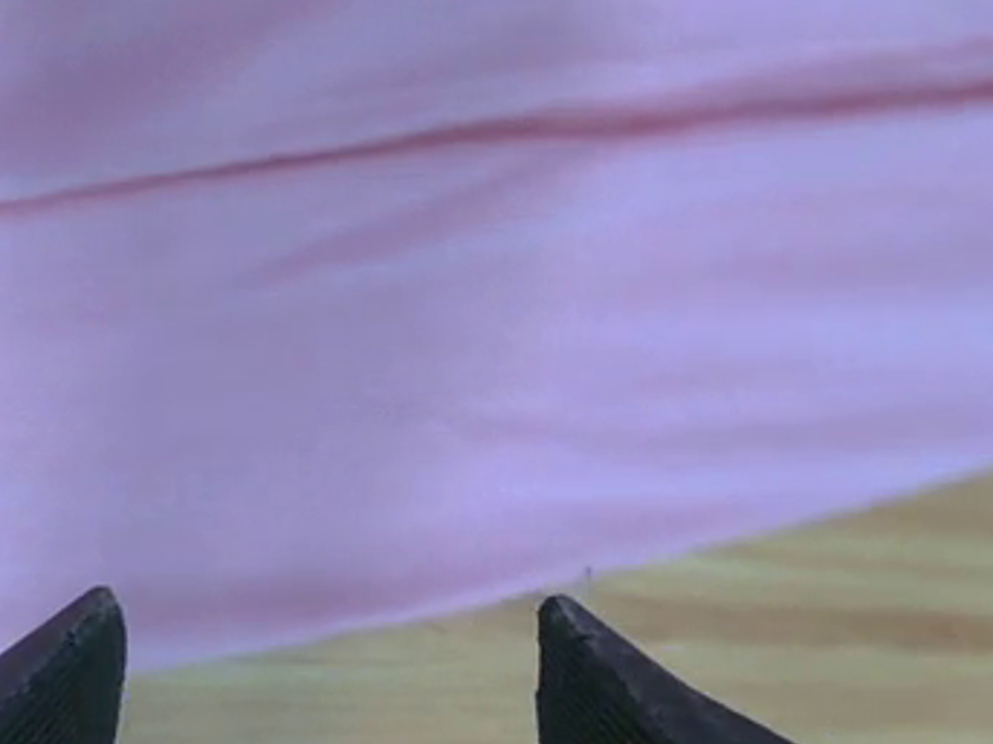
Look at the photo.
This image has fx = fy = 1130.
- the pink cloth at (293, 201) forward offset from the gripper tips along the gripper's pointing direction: 0.112 m.
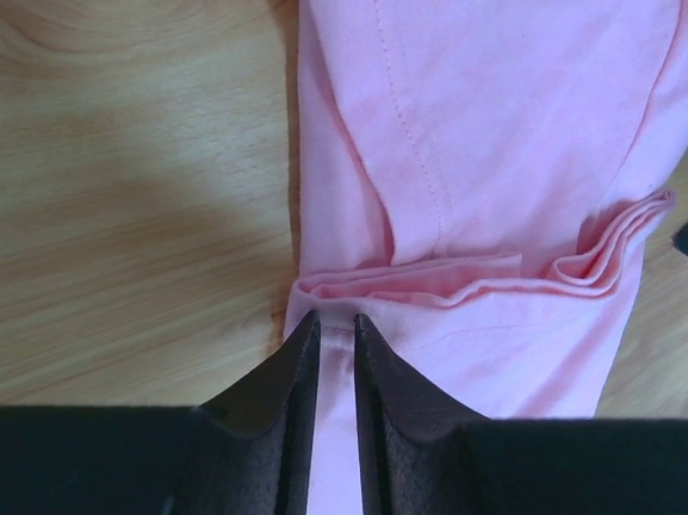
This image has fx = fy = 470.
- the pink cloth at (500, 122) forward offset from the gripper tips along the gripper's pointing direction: 0.058 m.
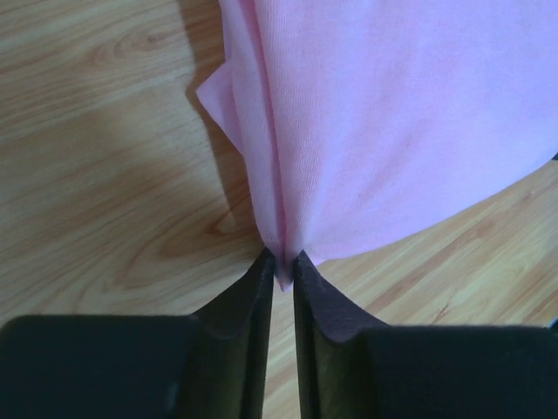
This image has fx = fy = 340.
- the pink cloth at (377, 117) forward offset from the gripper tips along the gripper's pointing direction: 0.028 m.
